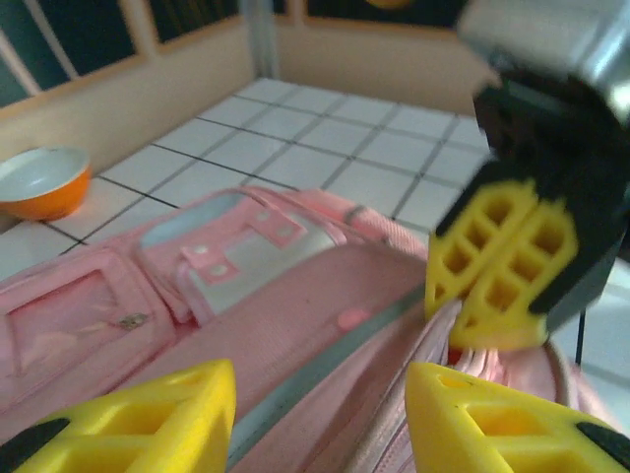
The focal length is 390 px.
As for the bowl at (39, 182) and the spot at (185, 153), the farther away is the spot at (185, 153).
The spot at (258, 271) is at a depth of 11 inches.
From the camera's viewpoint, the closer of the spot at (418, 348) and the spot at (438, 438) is the spot at (438, 438).
